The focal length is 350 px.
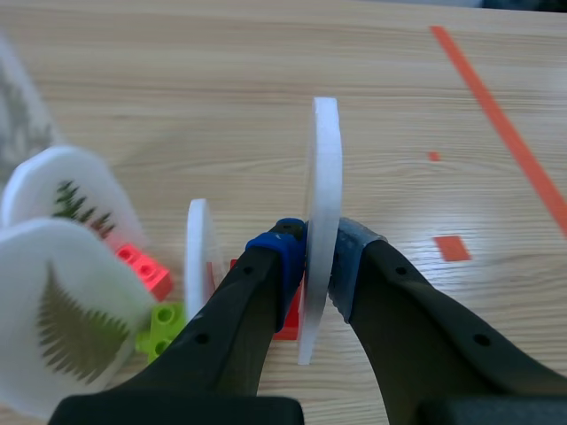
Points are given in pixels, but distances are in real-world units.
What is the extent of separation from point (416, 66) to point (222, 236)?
0.292 meters

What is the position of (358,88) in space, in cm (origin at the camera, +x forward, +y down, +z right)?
(33.8, -12.8, 7.0)

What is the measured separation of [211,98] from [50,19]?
8.55 inches

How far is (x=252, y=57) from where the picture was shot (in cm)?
35.5

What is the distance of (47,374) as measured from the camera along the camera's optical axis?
0.116 meters

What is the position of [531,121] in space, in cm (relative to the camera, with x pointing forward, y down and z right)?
(33.1, -9.4, 23.5)

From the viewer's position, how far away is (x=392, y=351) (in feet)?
0.344

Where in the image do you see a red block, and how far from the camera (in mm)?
(143, 266), 178 mm

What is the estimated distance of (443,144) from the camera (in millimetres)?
298

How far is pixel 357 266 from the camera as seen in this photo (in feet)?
0.404

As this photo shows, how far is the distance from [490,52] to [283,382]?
43.6 cm

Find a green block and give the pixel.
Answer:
(161, 327)

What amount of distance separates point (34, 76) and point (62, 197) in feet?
0.816

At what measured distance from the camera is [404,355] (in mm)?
98

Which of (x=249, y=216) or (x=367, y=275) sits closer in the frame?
(x=367, y=275)

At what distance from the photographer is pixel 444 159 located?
28.8 cm

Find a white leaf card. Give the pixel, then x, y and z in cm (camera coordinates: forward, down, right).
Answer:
[321,177], at (10.7, -1.3, 1.1)

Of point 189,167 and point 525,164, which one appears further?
point 525,164

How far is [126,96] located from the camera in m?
0.300

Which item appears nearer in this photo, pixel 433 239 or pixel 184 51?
pixel 433 239
